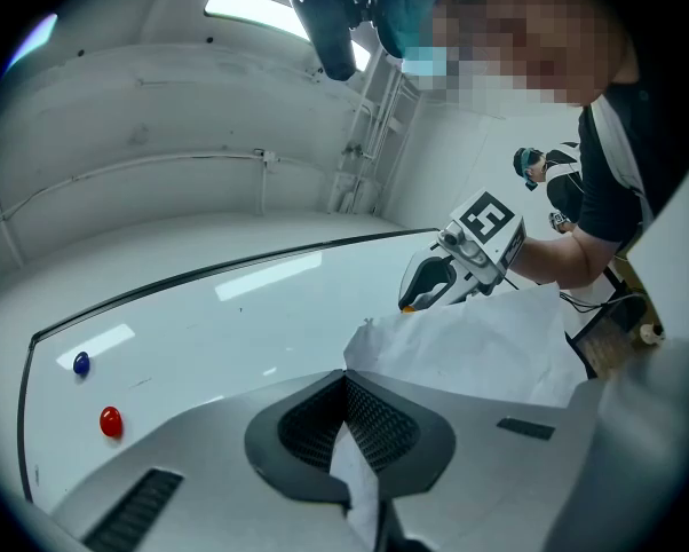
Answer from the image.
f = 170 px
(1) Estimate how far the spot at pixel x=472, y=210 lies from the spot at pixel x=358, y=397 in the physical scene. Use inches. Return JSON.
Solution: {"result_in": 9.8}
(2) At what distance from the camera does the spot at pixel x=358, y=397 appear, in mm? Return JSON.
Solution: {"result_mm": 88}
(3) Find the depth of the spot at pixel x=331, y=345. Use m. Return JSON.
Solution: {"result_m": 0.177}
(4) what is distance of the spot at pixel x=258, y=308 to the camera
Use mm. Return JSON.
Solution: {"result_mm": 192}
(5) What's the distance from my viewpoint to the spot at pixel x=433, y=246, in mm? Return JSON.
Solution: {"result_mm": 248}
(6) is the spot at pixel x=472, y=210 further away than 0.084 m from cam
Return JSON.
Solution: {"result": true}
